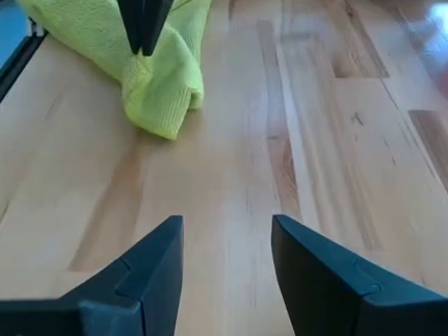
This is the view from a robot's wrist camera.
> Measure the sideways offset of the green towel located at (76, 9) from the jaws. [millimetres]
Left: 124 mm.
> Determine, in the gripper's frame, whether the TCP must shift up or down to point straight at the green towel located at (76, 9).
Up.
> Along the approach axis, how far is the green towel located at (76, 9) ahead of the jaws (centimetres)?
24.8 cm.
